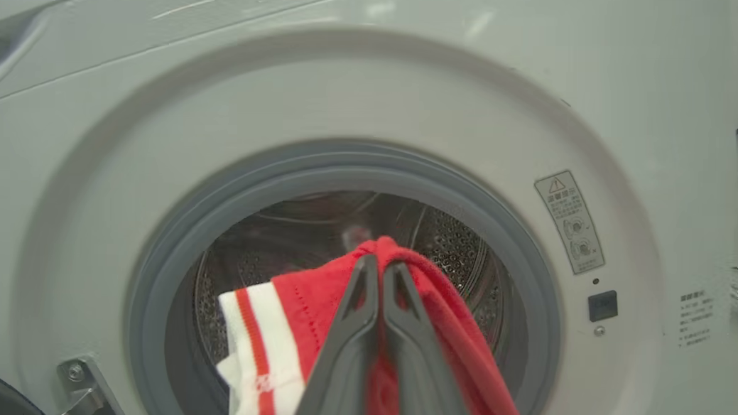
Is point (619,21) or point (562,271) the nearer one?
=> point (619,21)
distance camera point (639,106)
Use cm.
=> 20.2
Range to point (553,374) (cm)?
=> 26.0
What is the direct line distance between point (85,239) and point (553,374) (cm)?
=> 35.4
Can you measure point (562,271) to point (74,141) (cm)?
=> 32.6
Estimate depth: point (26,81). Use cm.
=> 19.6
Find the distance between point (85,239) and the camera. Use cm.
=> 22.4
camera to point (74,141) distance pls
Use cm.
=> 20.4
